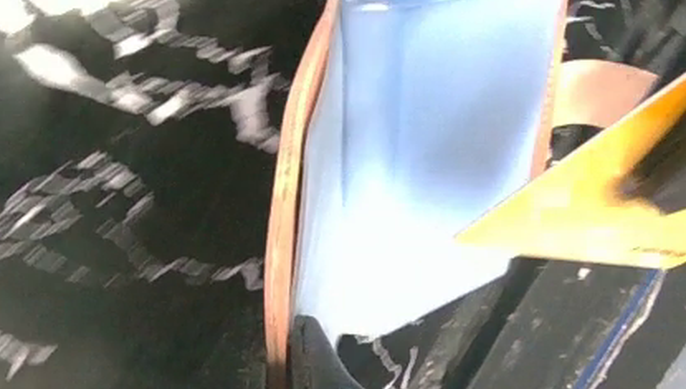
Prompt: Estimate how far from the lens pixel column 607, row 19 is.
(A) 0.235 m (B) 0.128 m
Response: (A)

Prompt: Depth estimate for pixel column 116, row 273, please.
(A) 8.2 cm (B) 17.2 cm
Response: (B)

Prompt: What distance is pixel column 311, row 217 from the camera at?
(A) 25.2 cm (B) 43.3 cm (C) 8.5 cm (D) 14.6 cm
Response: (D)

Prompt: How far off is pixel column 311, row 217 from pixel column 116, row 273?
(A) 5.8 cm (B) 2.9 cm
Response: (A)

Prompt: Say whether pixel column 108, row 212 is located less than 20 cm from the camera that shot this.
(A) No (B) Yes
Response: (B)

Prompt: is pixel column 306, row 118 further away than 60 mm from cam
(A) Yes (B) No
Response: (A)

